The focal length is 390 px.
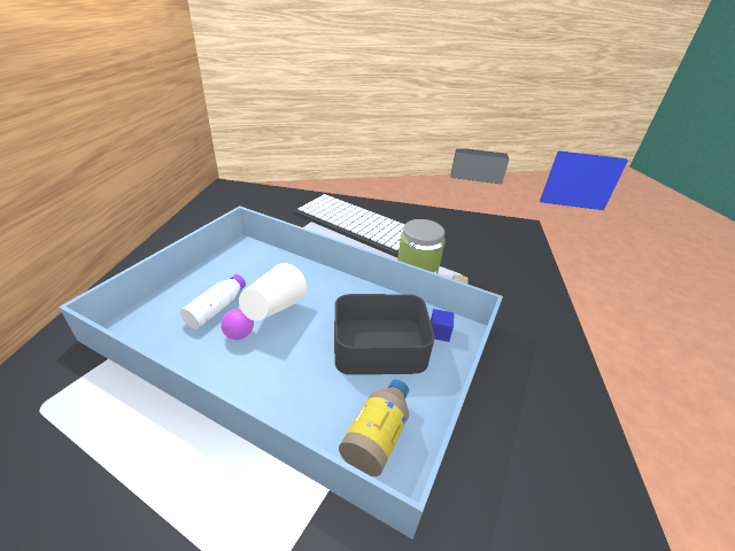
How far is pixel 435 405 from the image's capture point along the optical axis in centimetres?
58.7

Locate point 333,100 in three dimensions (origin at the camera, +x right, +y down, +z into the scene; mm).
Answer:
(-237, -1225, 2725)

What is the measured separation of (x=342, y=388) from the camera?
601 millimetres

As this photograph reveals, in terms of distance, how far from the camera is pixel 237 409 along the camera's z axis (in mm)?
485

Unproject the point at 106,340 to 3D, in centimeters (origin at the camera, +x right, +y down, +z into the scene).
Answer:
(-38.7, 9.6, 57.8)

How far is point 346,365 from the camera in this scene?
23.97 inches

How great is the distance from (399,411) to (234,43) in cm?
260.8

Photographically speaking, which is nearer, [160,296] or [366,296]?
[366,296]

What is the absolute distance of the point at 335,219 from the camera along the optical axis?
984mm

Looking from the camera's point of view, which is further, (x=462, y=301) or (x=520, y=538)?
(x=462, y=301)

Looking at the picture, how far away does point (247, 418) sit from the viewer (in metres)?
0.485

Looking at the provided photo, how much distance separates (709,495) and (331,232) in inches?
59.58

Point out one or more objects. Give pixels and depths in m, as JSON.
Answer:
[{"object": "jar", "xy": [422, 245], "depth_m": 0.730}, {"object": "cup", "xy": [273, 292], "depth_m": 0.640}, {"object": "bin", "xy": [380, 330], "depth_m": 0.701}, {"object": "ball", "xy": [236, 325], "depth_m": 0.632}]

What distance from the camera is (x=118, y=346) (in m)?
0.565

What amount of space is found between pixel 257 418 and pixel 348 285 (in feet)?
1.228

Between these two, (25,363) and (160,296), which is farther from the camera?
(160,296)

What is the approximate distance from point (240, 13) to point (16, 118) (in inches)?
86.40

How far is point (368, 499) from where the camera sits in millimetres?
447
